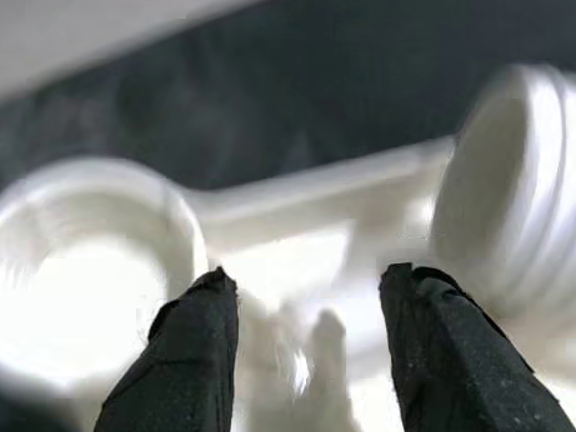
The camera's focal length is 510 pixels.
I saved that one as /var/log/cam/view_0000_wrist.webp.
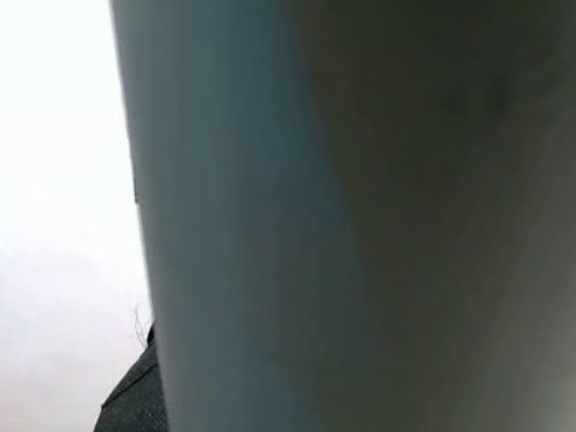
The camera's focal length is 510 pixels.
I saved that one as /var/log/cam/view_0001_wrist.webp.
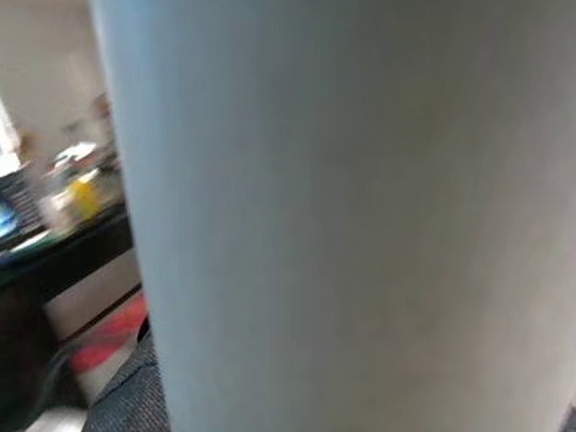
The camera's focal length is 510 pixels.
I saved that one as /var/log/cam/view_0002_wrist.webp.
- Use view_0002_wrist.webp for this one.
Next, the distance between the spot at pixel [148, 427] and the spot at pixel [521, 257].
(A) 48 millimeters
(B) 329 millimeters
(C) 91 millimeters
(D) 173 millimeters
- (A) 48 millimeters
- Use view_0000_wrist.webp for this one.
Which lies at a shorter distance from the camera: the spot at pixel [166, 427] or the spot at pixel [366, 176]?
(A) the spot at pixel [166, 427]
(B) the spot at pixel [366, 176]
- (A) the spot at pixel [166, 427]
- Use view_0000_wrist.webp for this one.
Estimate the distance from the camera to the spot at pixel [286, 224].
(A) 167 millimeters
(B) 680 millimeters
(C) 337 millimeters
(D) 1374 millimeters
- (A) 167 millimeters
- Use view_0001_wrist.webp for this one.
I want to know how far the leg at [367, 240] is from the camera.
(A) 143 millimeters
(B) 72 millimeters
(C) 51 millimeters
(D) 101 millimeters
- (C) 51 millimeters
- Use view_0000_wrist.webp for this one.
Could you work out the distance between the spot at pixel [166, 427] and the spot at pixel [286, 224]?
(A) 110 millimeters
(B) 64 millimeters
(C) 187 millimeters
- (A) 110 millimeters
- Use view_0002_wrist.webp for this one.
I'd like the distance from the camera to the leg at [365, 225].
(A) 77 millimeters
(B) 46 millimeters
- (B) 46 millimeters
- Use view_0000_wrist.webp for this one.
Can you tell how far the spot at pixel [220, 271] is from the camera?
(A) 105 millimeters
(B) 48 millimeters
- (A) 105 millimeters
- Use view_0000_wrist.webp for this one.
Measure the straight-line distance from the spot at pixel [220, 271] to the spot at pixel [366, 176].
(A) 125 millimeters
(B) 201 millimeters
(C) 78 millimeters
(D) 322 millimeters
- (C) 78 millimeters
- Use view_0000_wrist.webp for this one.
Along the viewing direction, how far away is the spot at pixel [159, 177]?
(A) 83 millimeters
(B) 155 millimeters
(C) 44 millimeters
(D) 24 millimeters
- (B) 155 millimeters
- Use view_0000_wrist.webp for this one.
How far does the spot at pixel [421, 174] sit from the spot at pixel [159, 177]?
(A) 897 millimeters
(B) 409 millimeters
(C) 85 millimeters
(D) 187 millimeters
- (C) 85 millimeters
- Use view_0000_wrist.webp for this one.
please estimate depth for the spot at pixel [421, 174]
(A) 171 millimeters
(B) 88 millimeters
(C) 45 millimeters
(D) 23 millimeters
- (A) 171 millimeters
